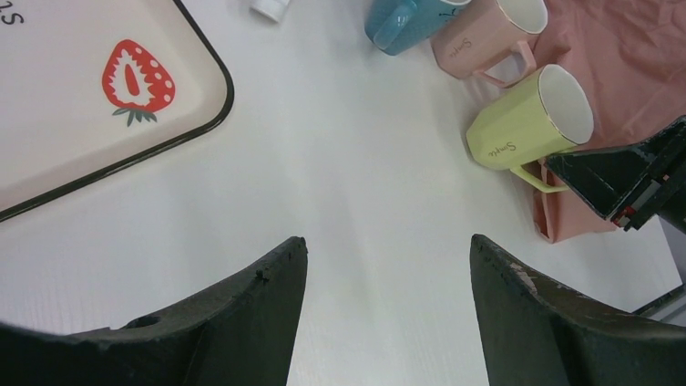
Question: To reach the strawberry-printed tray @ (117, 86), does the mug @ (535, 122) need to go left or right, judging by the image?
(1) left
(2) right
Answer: 1

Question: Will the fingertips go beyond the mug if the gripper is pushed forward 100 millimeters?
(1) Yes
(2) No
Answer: 2

